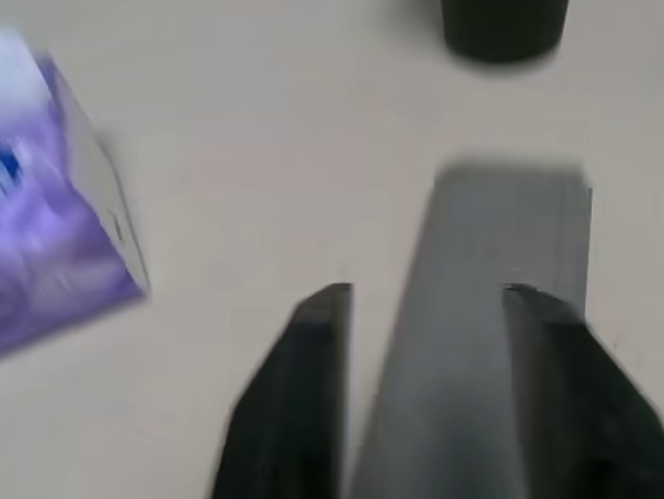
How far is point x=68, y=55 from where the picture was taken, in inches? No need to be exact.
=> about 15 in
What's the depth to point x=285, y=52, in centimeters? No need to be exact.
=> about 35 cm
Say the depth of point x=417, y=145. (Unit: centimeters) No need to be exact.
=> about 29 cm
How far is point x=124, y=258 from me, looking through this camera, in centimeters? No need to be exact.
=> about 24 cm
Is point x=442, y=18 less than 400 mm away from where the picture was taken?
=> yes
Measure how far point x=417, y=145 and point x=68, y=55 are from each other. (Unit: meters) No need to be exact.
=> about 0.23 m
